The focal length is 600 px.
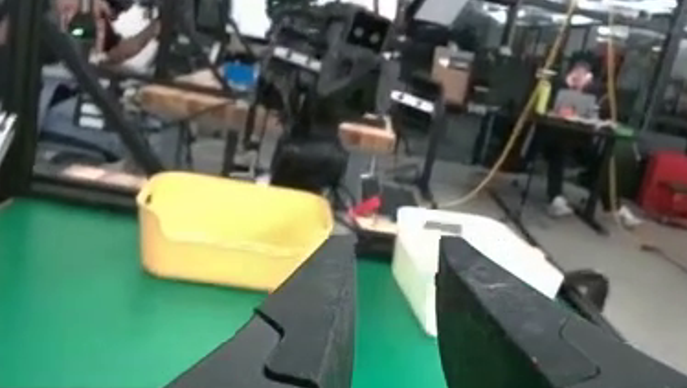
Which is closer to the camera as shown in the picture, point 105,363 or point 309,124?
point 105,363

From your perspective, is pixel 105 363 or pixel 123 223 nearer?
pixel 105 363

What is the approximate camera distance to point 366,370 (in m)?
0.531

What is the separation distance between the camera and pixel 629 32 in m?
4.755

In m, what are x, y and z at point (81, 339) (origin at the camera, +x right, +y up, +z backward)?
(-0.215, -0.118, -0.494)

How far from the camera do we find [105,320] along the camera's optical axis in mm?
525

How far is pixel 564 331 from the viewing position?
71 millimetres

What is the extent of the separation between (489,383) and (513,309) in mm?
11

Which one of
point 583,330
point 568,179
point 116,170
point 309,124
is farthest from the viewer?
point 568,179

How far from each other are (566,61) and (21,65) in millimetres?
4710

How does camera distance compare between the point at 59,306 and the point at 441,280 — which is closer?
the point at 441,280

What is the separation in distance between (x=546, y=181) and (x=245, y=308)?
4449 millimetres

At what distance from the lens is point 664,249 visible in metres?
4.165

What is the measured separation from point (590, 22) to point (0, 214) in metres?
4.899

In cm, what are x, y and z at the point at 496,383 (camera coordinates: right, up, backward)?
(2.0, -2.4, -7.8)

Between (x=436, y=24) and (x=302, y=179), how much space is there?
414.9cm

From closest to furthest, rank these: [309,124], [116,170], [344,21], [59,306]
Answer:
[59,306] < [344,21] < [309,124] < [116,170]

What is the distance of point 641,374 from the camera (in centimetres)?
6.2

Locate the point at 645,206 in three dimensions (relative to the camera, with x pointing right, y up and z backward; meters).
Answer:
(2.503, -0.102, -4.912)

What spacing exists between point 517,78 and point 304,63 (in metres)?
3.801

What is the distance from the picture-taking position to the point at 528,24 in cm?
473.5

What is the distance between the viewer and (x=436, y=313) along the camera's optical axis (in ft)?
0.337

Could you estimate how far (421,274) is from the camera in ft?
2.040
